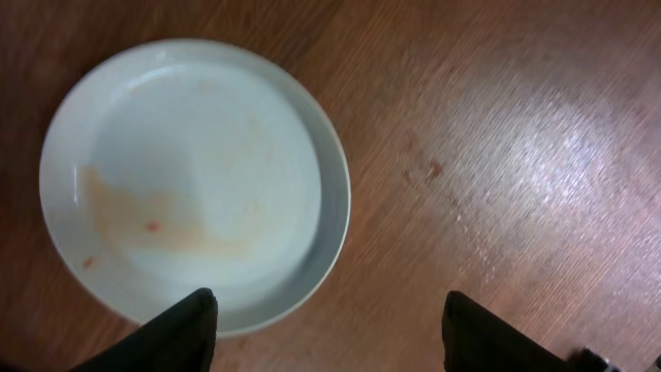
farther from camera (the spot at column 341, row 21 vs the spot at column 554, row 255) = The spot at column 554, row 255.
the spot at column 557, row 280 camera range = 10.4 inches.
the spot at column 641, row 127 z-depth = 9.7 inches.
